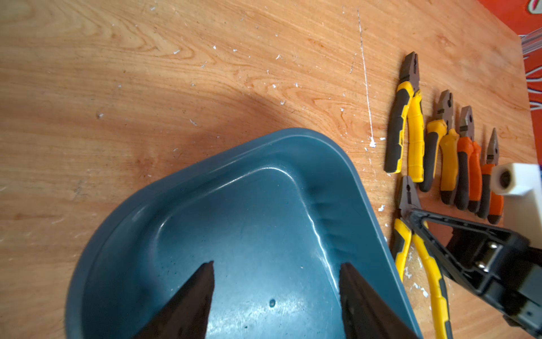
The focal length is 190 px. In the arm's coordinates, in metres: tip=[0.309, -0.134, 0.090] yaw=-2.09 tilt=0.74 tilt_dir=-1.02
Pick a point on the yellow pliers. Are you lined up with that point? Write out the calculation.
Yellow pliers: pixel (407, 104)
Going straight down, the gripper lands at: (239, 242)
Offset right in the picture ≈ 0.216 m
Offset up in the picture ≈ 0.149 m
Picture right, in the arm's axes = (cos(yaw), sin(yaw)) = (cos(-2.09), sin(-2.09)) = (-0.496, -0.868)
Picture up, in the arm's axes = (-sin(yaw), cos(yaw)) = (0.868, -0.496)
Move = offset right * picture right + offset up * picture up = 0.216 * (-0.496, -0.868) + 0.149 * (0.868, -0.496) = (0.022, -0.261) m
Target = tip + move = (0.309, -0.134) + (0.022, -0.261) = (0.331, -0.395) m
Distance to move = sqrt(0.022^2 + (-0.261)^2) = 0.262 m
Lined up (within 0.02 m)? 0.262 >= 0.02, so no
